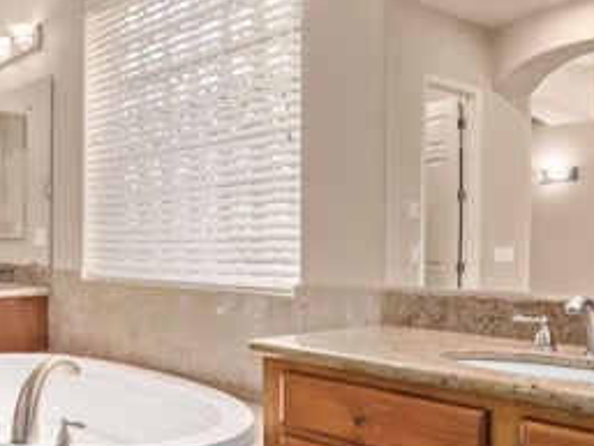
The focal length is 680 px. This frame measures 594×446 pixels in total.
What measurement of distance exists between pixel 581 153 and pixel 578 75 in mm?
187

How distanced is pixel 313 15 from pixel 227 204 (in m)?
0.73

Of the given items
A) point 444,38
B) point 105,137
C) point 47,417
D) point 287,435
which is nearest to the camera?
point 287,435

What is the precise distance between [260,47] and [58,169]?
1385 mm

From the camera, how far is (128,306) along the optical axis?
285cm

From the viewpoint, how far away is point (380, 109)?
207 centimetres

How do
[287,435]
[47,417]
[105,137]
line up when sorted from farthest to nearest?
[105,137] → [47,417] → [287,435]

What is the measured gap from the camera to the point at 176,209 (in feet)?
8.92

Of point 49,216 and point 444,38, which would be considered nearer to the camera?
point 444,38

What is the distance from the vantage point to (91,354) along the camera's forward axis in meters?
3.02

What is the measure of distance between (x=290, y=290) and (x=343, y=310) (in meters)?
0.24

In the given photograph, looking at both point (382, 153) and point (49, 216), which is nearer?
point (382, 153)

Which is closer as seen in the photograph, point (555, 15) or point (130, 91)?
point (555, 15)

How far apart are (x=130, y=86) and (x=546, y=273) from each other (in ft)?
6.16

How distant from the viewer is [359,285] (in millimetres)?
2096

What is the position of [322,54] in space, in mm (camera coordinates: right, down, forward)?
(59, -519, 2199)

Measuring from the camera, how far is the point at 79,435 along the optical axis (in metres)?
2.60

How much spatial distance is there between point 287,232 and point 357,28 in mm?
664

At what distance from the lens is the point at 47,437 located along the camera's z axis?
255 centimetres

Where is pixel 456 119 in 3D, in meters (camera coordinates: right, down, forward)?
(0.40, -0.27, 1.97)

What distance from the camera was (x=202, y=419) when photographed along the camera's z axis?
85.3 inches

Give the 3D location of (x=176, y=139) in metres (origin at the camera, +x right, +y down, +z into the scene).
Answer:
(-0.50, -0.34, 2.73)

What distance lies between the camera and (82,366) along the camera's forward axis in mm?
2625
